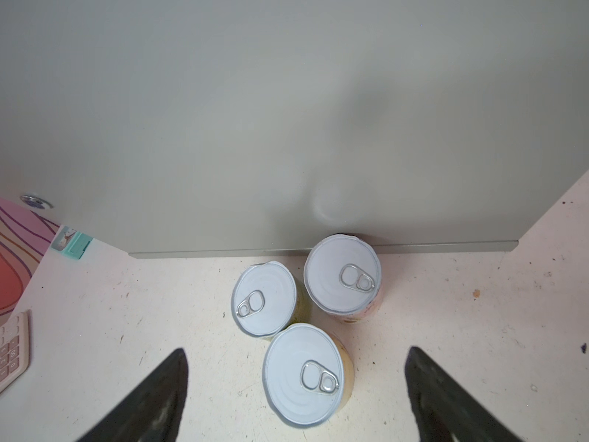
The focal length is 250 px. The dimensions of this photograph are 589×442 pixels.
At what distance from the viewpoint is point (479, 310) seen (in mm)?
243

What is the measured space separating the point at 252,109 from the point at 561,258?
1.017ft

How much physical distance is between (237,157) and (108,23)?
89mm

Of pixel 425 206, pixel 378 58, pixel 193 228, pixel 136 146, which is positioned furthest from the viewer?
pixel 193 228

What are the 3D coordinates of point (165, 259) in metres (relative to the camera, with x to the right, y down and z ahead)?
(-0.215, 0.060, 0.411)

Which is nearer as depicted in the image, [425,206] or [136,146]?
[136,146]

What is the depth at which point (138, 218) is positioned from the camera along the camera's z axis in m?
0.29

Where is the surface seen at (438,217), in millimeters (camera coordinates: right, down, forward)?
(126, -3, 218)

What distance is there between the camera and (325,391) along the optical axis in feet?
0.67

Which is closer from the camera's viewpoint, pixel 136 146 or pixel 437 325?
pixel 136 146

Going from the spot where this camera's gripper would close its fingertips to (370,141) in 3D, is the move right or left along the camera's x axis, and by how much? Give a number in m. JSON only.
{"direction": "right", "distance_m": 0.048}

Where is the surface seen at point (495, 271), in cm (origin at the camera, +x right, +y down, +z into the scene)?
(20.2, 4.7, 25.2)

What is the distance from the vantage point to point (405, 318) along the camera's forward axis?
0.854 feet

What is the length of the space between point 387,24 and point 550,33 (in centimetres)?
6.2

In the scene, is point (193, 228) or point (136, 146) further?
point (193, 228)

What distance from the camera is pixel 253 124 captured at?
5.85 inches

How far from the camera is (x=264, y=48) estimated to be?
0.360 ft

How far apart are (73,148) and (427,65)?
24.0 cm

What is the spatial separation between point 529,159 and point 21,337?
718mm

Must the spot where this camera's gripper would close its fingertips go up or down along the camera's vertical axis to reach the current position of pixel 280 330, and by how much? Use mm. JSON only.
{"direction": "down", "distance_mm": 48}

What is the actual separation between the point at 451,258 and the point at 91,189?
37.5cm

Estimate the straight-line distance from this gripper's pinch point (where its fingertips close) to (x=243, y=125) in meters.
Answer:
0.12

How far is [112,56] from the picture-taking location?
120mm

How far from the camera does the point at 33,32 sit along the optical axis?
0.370 feet

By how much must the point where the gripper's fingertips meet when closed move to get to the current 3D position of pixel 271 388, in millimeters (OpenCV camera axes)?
(-18, 89, 125)

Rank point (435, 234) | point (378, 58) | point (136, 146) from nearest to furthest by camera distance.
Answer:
point (378, 58) → point (136, 146) → point (435, 234)

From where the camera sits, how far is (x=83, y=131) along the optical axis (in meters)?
0.17
